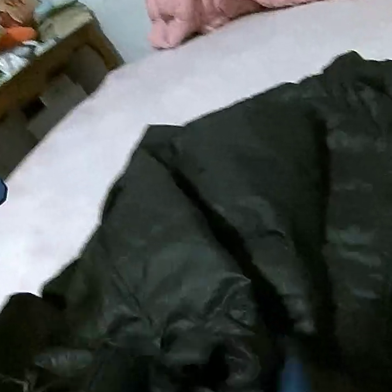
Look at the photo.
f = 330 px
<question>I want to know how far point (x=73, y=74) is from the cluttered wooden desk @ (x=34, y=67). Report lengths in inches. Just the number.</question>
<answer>14.7</answer>
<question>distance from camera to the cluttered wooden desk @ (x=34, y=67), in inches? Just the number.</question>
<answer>46.6</answer>
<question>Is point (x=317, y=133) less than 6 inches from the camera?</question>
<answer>no</answer>
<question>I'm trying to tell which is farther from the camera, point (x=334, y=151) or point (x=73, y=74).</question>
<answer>point (x=73, y=74)</answer>
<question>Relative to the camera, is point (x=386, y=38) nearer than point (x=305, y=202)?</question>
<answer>no</answer>
